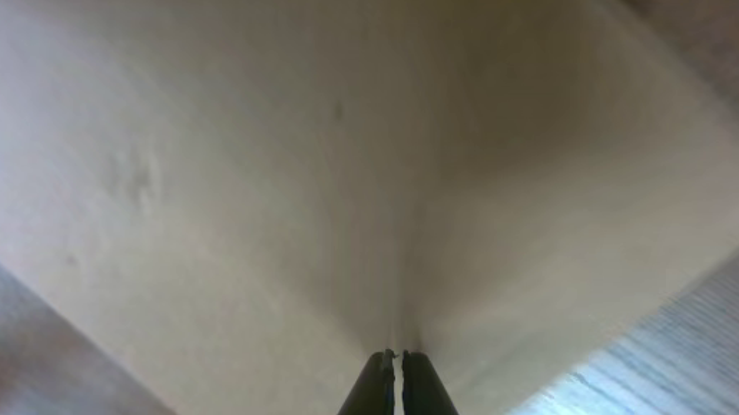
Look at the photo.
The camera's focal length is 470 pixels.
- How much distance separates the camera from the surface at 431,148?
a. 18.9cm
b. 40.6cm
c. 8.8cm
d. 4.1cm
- a
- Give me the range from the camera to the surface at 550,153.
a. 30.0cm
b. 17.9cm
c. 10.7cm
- b
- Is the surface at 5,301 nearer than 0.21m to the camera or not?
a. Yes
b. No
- b
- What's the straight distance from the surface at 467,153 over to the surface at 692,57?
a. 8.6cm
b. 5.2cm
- a
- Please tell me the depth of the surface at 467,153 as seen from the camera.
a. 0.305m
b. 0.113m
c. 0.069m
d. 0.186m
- d
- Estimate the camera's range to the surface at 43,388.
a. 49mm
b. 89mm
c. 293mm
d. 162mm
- c
